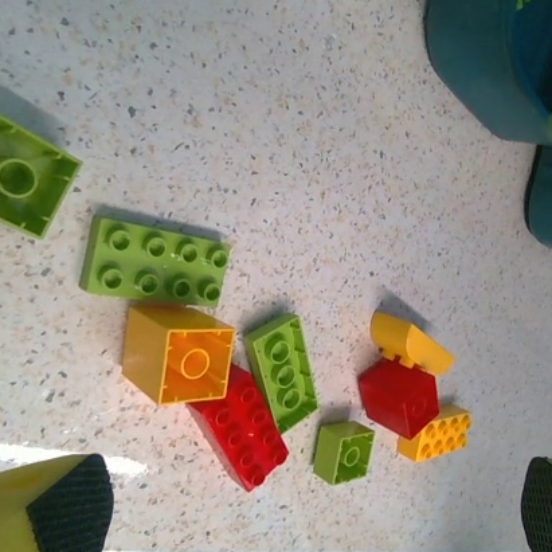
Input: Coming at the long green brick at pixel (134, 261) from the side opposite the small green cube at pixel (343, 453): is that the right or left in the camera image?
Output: Left
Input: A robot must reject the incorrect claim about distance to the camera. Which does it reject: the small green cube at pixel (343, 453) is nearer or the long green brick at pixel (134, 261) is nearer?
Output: The small green cube is nearer
